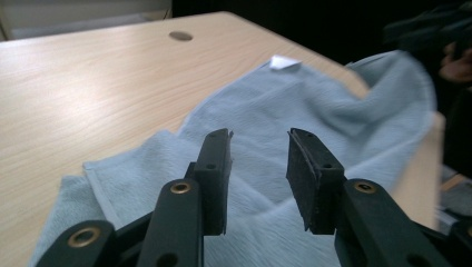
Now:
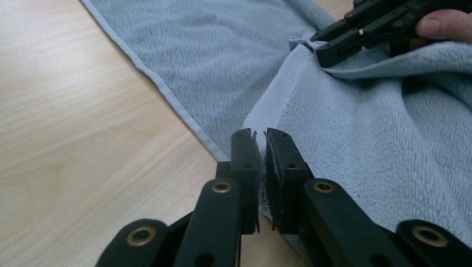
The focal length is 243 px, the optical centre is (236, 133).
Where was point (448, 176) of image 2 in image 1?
hidden
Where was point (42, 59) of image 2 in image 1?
[92, 136]
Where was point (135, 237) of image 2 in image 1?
on the gripper
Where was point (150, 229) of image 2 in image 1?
on the gripper
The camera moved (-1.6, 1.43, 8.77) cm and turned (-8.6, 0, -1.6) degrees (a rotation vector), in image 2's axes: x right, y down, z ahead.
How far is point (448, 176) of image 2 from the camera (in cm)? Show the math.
Same point in image 1: hidden, so can't triangulate
Depth ≈ 17.4 cm
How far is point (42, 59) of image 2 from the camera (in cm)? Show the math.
Same point in image 1: (92, 136)
Lens distortion: small
Corrected for the turn = (92, 136) rotated by (8.6, 0, 1.6) degrees = (91, 95)
Shift in x = 91 - 42 = 49 px
Pixels from centre = 91 - 236 = -145 px
Depth = (focal length * move right - pixels from centre * move ahead) / shift = (243 * (-1.6) - (-145) * 8.77) / 49 = (-388.8 - (-1271.65)) / 49 = 882.85 / 49 = 18.0 cm
